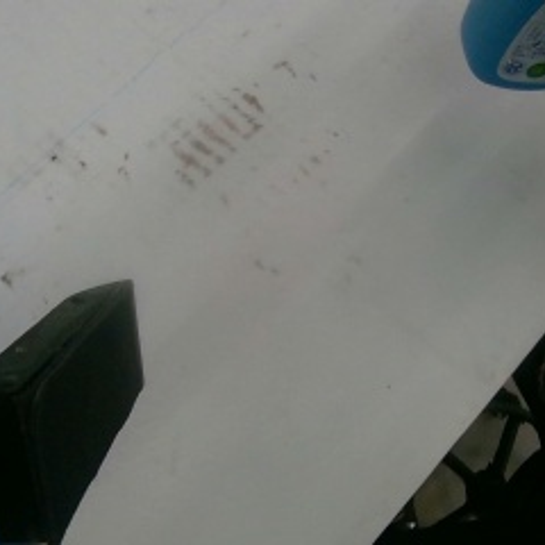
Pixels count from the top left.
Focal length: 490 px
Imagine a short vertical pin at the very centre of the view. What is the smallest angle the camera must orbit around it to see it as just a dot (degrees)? About 10 degrees
